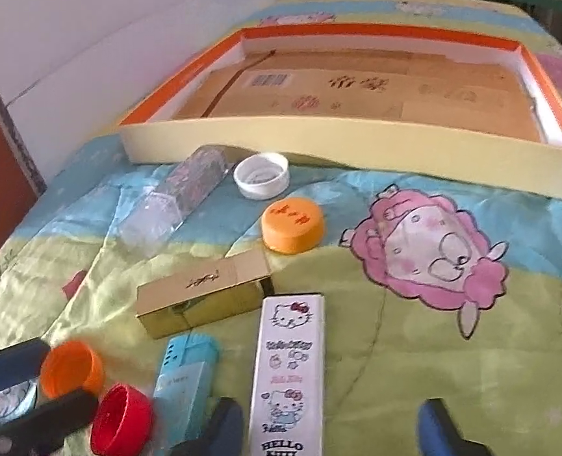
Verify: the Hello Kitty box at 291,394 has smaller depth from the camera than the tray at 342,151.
yes
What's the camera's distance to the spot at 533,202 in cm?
The depth of the spot at 533,202 is 19.1 cm.
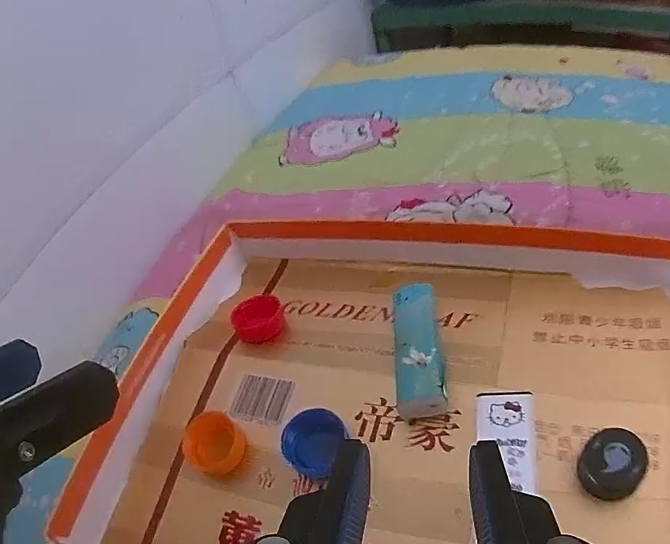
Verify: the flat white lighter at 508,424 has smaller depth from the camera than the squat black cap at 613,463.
no
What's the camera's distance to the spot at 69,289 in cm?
The depth of the spot at 69,289 is 31.9 cm.
